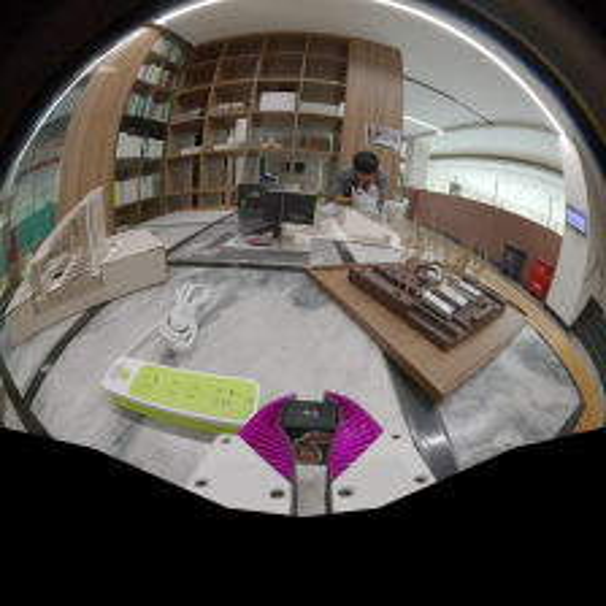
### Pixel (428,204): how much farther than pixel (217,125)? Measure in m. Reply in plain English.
It's 3.42 meters farther away.

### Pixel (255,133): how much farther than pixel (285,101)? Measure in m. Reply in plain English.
It's 0.47 meters farther away.

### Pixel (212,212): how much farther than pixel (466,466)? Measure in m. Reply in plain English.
It's 1.33 meters farther away.

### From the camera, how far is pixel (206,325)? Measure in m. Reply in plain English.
0.37 meters.

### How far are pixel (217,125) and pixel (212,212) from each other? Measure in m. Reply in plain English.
Straight line: 1.97 meters.

